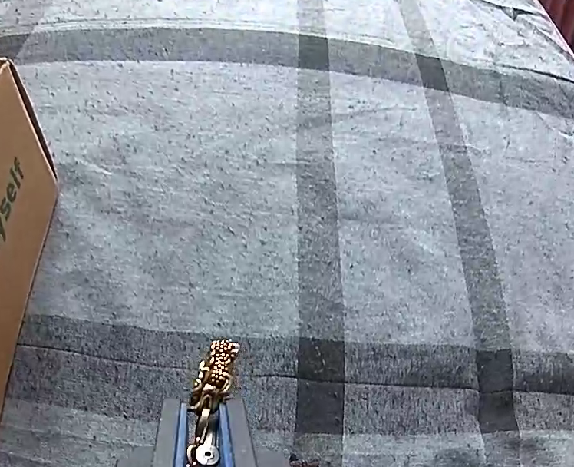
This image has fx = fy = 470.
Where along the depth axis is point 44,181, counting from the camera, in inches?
10.8 inches
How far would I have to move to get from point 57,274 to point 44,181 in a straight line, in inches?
2.4 inches
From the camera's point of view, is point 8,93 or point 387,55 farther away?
point 387,55
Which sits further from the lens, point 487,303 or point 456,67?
point 456,67
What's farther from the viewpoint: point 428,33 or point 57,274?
point 428,33
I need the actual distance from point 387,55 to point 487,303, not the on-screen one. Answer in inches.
10.1 inches
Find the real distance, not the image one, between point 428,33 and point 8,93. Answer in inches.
16.5 inches
